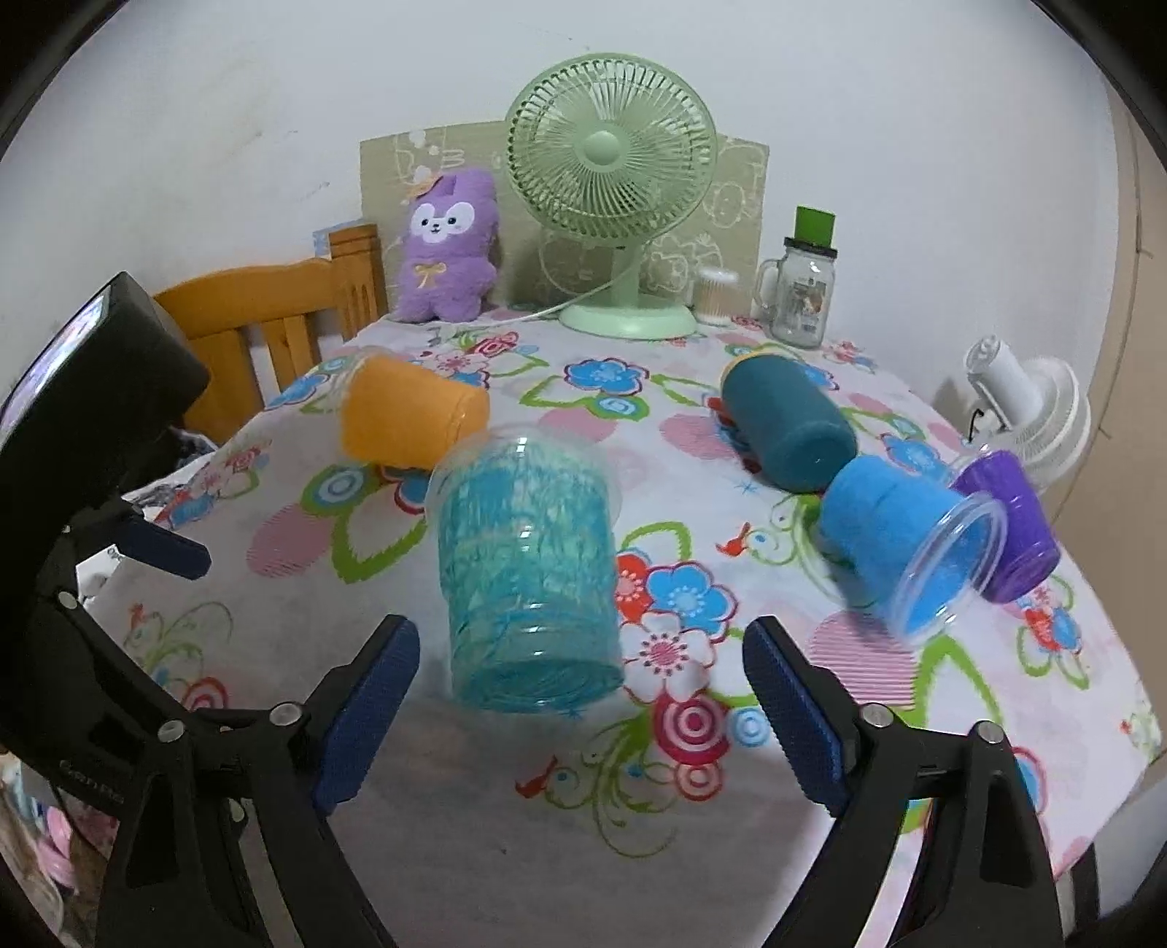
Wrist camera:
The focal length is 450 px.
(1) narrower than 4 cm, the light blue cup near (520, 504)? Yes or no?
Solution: No
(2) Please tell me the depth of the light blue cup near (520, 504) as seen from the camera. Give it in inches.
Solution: 5.3
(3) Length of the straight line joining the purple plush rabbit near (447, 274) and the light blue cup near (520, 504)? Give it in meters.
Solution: 0.485
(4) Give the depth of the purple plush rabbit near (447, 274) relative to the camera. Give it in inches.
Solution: 19.6
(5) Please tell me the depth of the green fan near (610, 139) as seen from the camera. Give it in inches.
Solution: 12.5
